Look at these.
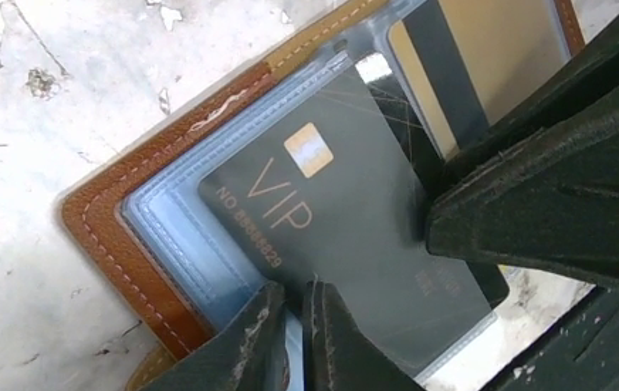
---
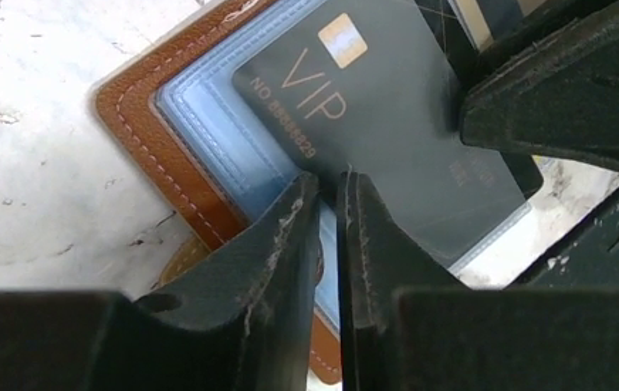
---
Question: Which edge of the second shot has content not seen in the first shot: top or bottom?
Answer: Bottom

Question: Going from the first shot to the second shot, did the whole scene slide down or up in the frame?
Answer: Up

